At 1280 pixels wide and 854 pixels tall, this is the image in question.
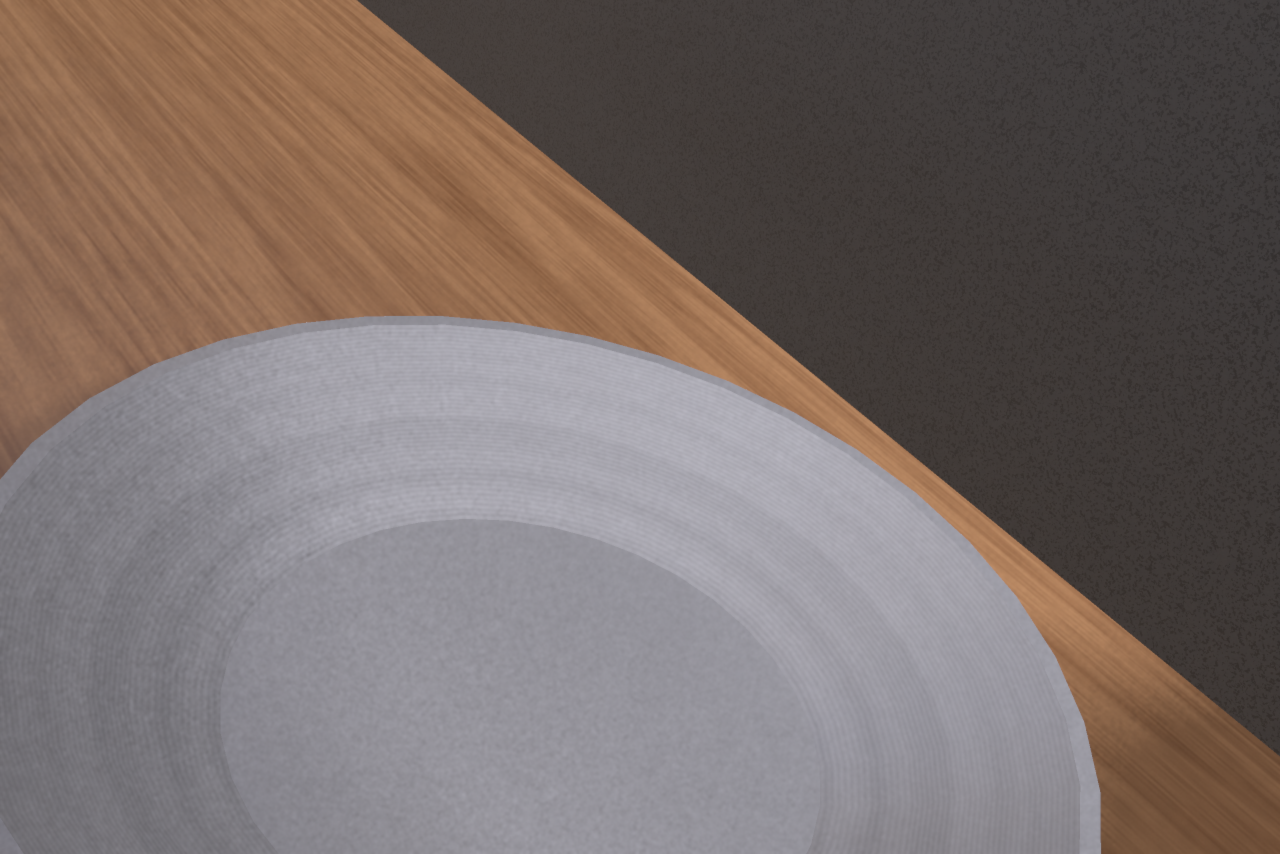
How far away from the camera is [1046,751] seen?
0.687ft

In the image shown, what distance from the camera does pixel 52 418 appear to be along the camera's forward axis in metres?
0.250

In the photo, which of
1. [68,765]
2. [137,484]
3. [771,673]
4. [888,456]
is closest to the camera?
[68,765]

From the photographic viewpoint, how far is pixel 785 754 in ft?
0.724

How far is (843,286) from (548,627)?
471 millimetres

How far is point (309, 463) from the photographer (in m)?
0.239

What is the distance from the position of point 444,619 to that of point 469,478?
0.112 feet

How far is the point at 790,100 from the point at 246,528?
50.7 centimetres

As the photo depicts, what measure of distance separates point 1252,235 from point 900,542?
0.336m

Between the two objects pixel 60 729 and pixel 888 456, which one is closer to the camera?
pixel 60 729

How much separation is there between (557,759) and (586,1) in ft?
2.120

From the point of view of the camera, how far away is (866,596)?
243 mm

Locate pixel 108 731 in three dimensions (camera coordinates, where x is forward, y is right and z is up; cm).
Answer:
(18.2, -6.8, -3.9)

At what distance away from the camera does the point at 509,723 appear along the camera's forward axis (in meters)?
0.212

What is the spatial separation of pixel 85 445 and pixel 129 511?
0.012m

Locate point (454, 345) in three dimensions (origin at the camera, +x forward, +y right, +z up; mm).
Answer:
(262, -34, 15)

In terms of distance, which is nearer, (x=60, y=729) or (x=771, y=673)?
(x=60, y=729)

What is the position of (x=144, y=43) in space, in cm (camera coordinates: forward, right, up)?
(39.1, -13.7, 10.6)

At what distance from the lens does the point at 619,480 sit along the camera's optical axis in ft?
0.853

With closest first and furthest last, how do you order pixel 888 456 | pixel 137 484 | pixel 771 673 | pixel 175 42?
pixel 137 484 → pixel 771 673 → pixel 888 456 → pixel 175 42

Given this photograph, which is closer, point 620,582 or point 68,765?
point 68,765

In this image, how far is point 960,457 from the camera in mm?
641

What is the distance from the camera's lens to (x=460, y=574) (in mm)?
236
